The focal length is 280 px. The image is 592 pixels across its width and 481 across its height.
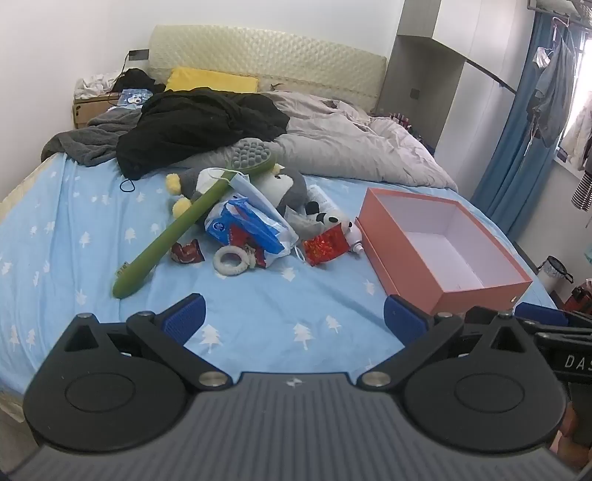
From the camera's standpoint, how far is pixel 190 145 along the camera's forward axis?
0.710 metres

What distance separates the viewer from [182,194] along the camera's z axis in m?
0.582

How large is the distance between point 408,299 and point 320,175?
548 millimetres

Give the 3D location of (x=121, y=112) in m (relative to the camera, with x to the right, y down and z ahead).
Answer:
(-0.807, -0.553, 1.003)

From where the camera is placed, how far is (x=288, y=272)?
0.526 m

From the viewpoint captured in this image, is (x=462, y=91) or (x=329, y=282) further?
(x=462, y=91)

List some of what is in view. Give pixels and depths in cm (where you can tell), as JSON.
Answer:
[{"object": "grey penguin plush", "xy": [285, 185], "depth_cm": 62.4}, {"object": "white ring", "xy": [231, 261]}, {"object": "grey blanket", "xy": [89, 141], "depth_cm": 77.8}, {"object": "black garment", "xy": [200, 126], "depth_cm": 70.1}, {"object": "blue sheet", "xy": [259, 296], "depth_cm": 46.2}, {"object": "small panda plush", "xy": [333, 218], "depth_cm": 56.0}]

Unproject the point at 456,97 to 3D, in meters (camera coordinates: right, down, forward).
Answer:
(1.230, -1.033, 1.680)

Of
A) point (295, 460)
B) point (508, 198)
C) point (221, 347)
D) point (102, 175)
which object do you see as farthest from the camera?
point (508, 198)

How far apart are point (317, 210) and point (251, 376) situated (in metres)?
0.569

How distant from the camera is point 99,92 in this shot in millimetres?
1363

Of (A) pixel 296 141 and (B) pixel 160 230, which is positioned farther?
(A) pixel 296 141

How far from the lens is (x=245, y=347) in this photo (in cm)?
37.4

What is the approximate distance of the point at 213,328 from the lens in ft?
1.276

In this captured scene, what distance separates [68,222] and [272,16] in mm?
1980

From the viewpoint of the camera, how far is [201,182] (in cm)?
57.1

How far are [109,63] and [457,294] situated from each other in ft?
8.014

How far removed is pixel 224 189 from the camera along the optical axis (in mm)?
539
